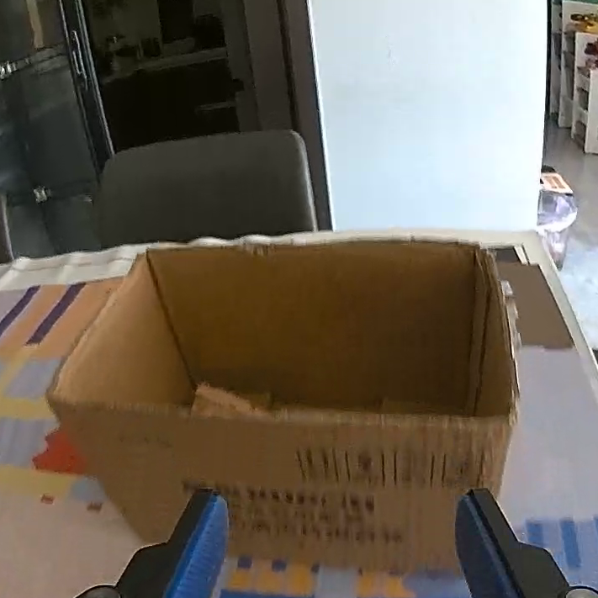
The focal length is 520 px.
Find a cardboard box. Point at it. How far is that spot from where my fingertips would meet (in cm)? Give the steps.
Where the fingertips would meet: pixel (346, 503), depth: about 12.9 cm
Cardboard box: pixel (378, 348), depth: about 37.0 cm
Ahead = object depth - fingertip depth = 37.0 - 12.9 = 24.1 cm
Right of the fingertips: about 2.5 cm
Down from the fingertips: about -4.5 cm
Straight-line distance = sqrt(ahead^2 + right^2 + down^2) = sqrt(24.1^2 + 2.5^2 + (-4.5)^2) = 24.6 cm
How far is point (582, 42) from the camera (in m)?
2.847
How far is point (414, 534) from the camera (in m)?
0.266
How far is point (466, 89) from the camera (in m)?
1.185
